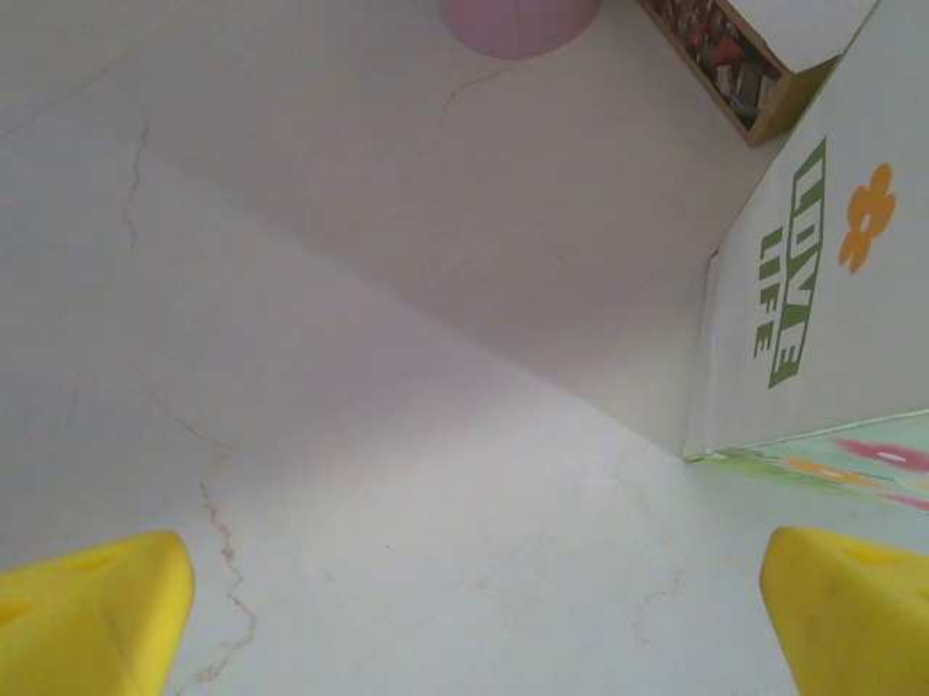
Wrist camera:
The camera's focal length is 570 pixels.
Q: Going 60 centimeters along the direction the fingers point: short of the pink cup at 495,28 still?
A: no
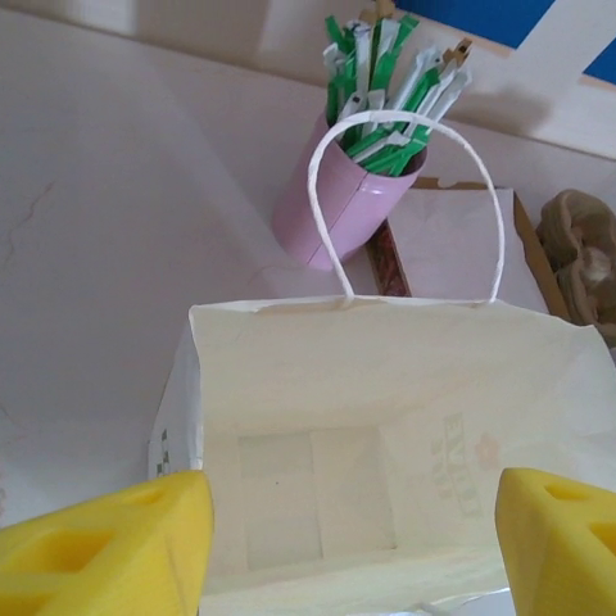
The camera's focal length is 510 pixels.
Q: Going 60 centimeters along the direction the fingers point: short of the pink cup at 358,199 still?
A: no
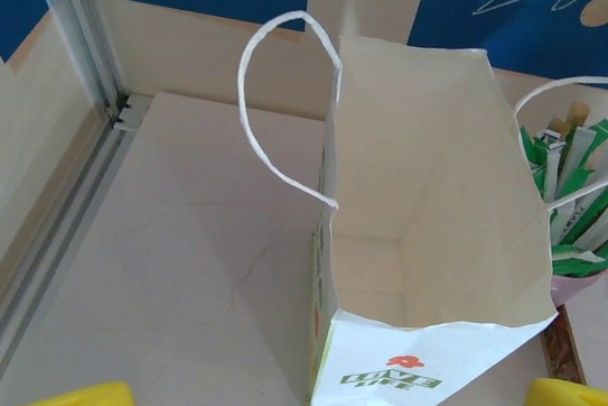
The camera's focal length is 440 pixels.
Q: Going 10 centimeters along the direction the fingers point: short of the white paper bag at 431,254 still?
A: yes
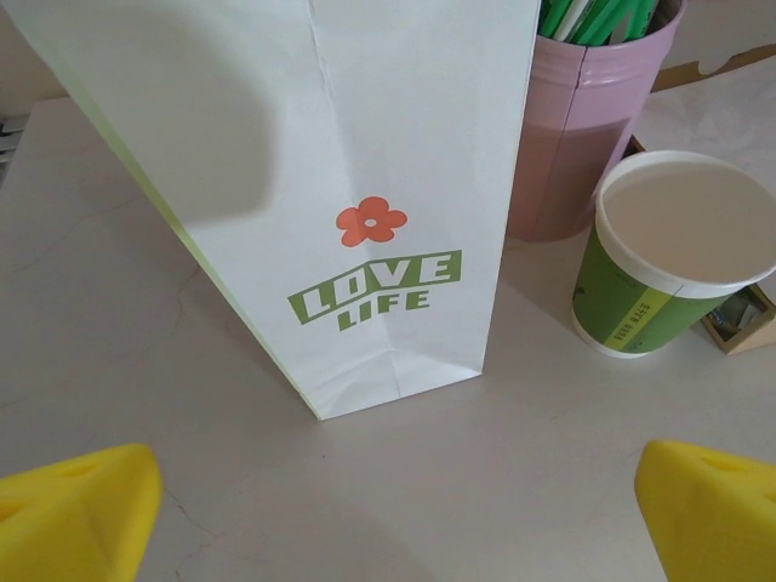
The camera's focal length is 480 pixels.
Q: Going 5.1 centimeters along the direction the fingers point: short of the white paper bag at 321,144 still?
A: yes
